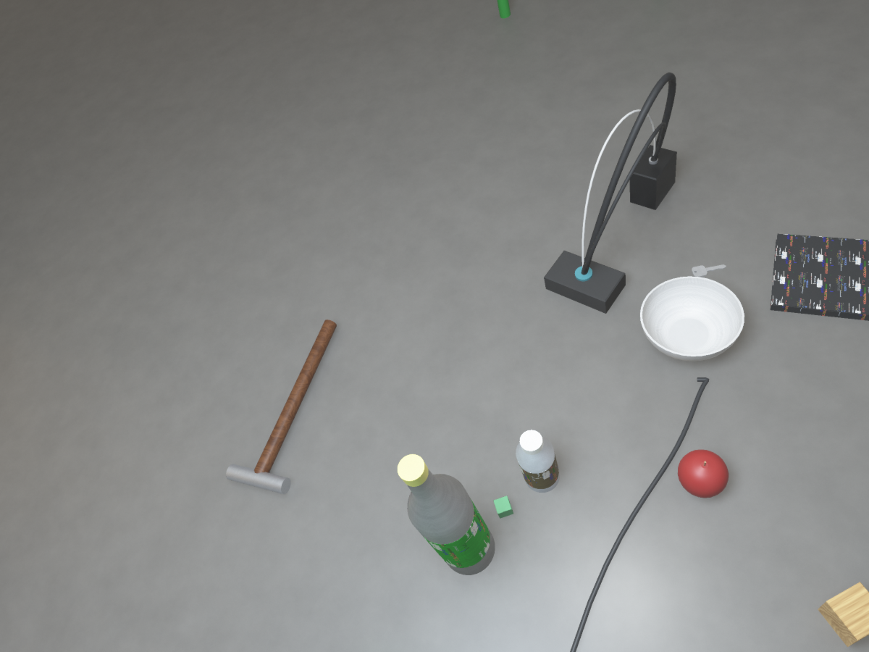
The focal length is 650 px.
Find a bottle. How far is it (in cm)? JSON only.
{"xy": [447, 517], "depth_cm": 75.2}
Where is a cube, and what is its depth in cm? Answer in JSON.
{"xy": [849, 613], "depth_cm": 73.7}
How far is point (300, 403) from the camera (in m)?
1.138
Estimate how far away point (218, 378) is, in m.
1.229
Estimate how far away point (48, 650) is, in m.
1.006
